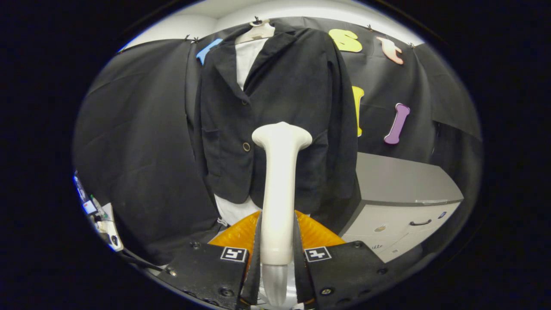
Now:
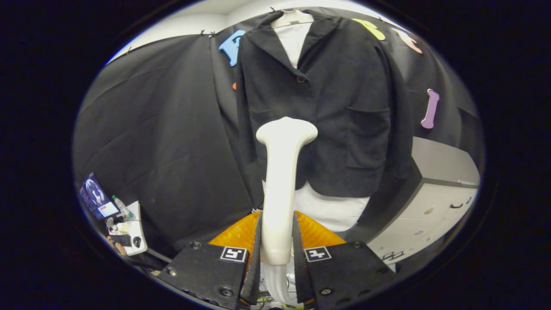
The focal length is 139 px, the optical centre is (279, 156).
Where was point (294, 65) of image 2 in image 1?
[241, 86]
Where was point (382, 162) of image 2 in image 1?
[322, 182]
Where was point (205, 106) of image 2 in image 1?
[174, 115]
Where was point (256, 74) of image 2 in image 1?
[210, 93]
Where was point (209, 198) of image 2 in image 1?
[175, 206]
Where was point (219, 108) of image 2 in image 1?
[187, 118]
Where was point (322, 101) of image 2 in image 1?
[260, 123]
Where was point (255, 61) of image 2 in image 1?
[211, 80]
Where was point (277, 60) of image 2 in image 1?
[225, 81]
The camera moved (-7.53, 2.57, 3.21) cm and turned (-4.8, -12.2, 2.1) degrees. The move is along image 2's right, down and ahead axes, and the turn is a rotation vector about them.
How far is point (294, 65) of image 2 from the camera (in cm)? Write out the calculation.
Same point in image 1: (241, 86)
Lens distortion: too large to triangulate
Depth ≈ 26.4 cm
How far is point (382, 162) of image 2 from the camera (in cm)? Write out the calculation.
Same point in image 1: (322, 182)
Lens distortion: too large to triangulate
Depth ≈ 25.1 cm
